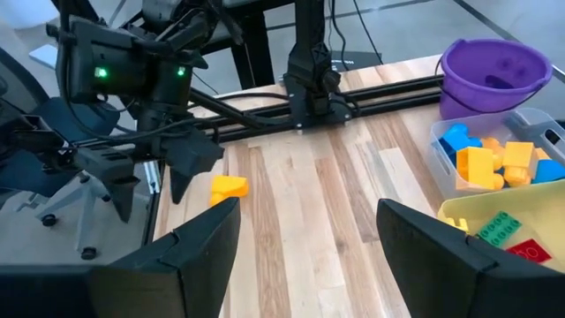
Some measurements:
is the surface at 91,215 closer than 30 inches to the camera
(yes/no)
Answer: no
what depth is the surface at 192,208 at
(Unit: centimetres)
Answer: approx. 55.3 centimetres
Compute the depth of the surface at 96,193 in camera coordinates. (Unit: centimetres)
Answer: approx. 155.3 centimetres
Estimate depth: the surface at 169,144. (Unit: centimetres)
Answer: approx. 34.5 centimetres
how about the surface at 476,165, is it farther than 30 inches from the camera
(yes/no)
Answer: no
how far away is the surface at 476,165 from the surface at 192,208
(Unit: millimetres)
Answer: approx. 491 millimetres
